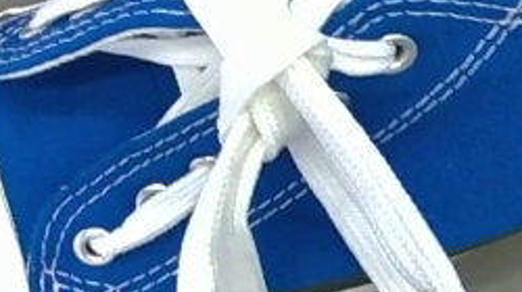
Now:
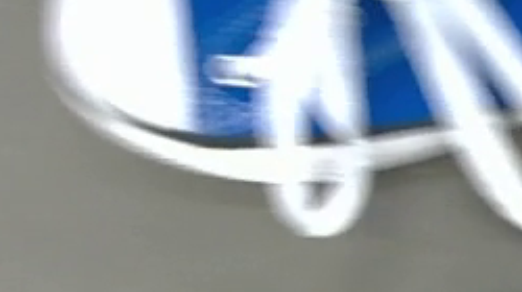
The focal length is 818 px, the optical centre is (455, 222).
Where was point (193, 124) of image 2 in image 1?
out of view
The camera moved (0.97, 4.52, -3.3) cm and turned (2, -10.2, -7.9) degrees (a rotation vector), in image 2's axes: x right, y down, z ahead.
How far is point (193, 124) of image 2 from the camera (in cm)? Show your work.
In image 1: out of view, so can't triangulate
Depth ≈ 23.6 cm
